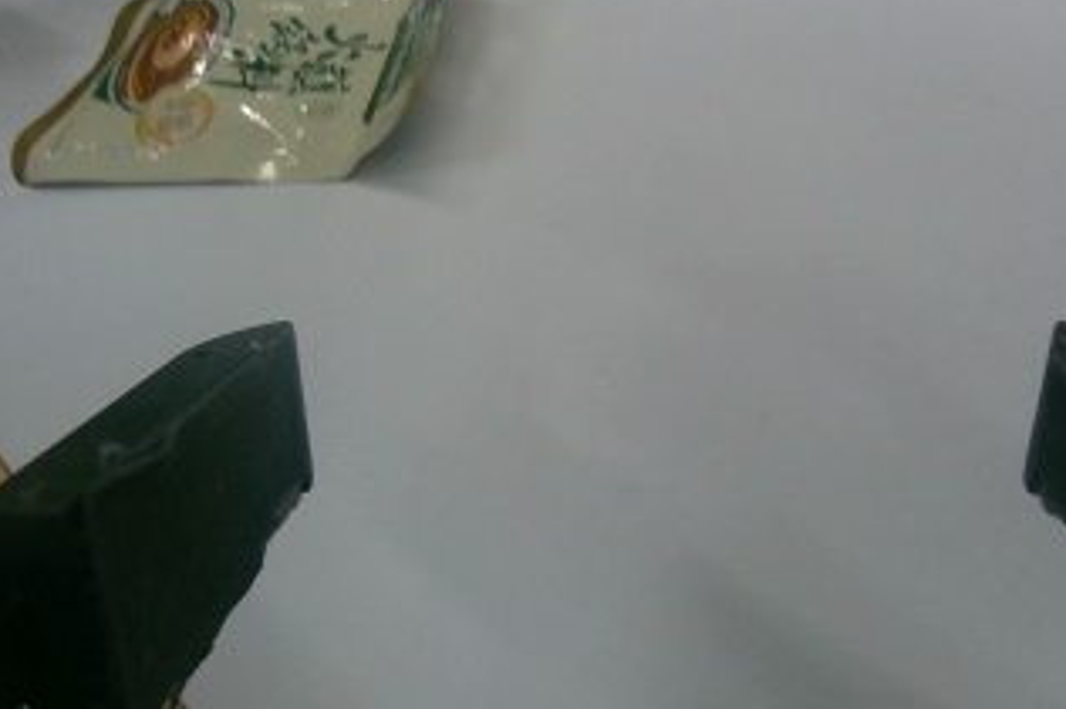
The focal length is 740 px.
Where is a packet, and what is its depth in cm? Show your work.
Location: (247, 86)
Endpoints: (12, 155), (435, 29)
Size in the image = √((435 - 12)² + (155 - 29)²) = 441 px
Real size ≈ 16.6 cm
Depth = focal length · real size / size in the image = 740 · 16.6 / 441 = 27.9 cm
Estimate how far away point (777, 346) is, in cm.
19.2
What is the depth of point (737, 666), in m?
0.147
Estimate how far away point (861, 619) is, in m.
0.149
